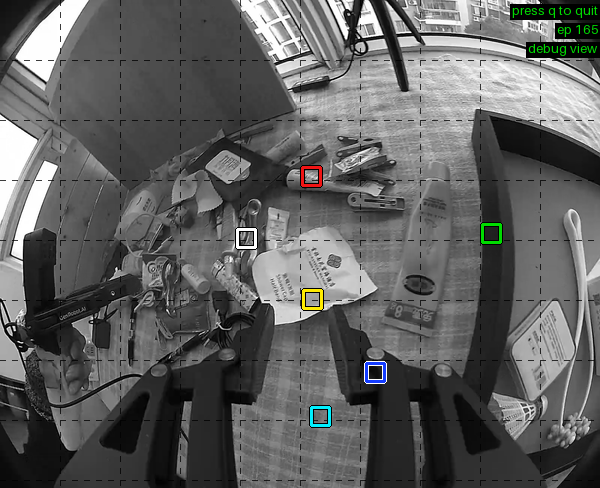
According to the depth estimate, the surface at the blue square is 69 mm from the camera.
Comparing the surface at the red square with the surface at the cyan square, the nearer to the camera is the surface at the cyan square.
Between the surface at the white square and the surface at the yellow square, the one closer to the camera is the surface at the yellow square.
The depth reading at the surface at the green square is 141 mm.
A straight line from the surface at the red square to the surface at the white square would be 95 mm long.
